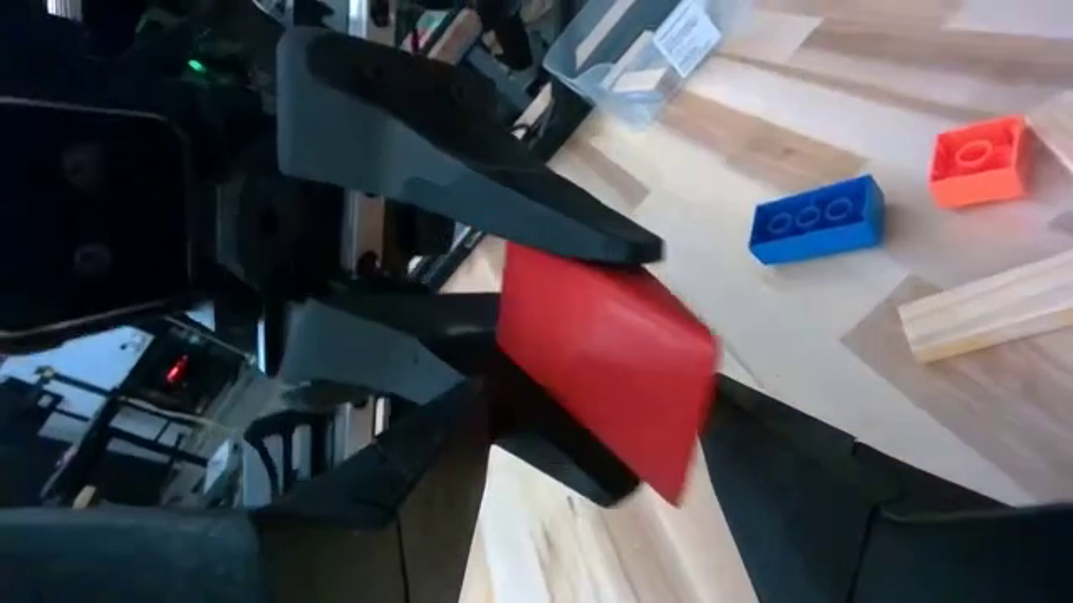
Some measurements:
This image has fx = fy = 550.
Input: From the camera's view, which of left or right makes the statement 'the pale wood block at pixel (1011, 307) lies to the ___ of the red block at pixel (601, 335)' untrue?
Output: left
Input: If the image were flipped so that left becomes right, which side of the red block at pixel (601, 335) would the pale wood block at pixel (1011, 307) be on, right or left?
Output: left
